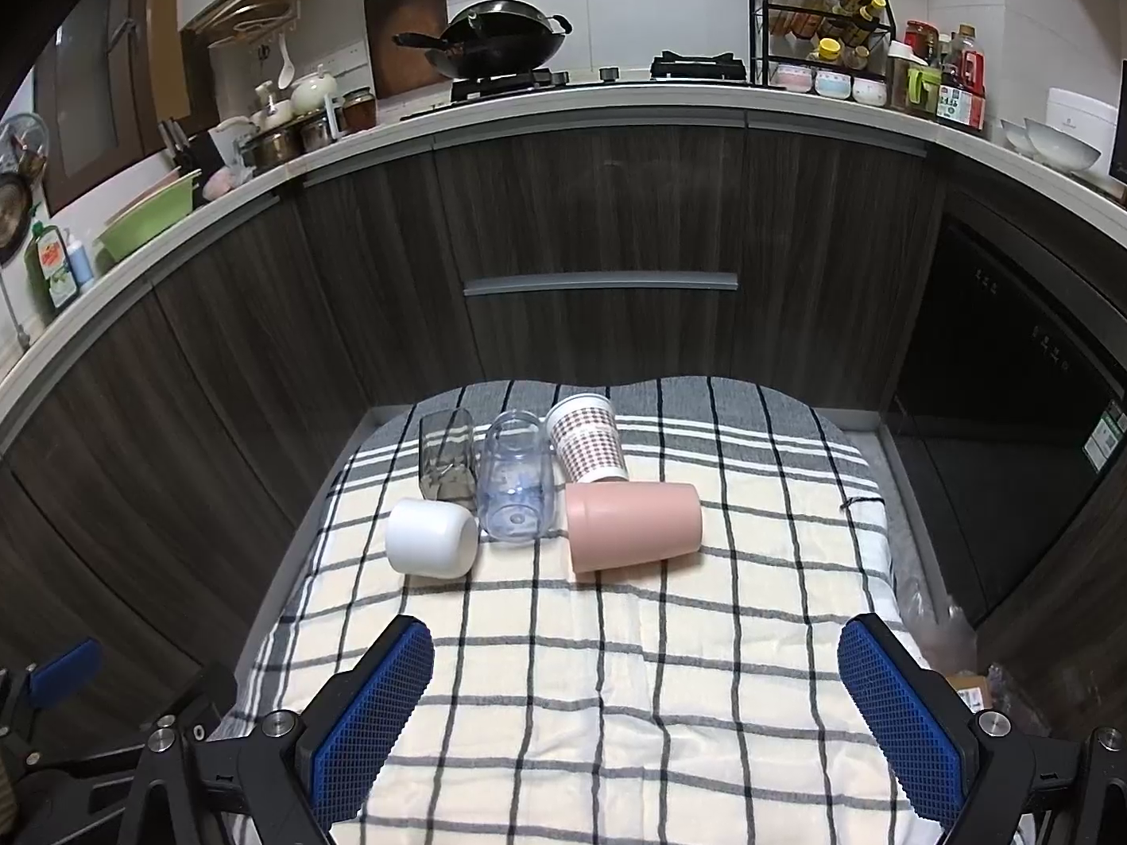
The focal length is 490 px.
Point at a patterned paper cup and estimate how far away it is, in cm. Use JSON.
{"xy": [586, 442], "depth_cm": 43.6}
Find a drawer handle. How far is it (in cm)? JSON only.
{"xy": [599, 283], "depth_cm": 94.8}
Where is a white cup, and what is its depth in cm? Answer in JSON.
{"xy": [430, 538], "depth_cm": 36.9}
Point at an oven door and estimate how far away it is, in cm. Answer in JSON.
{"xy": [1017, 410], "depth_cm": 56.9}
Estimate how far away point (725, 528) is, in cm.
43.5
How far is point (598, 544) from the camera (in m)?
0.370
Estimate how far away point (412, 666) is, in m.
0.097
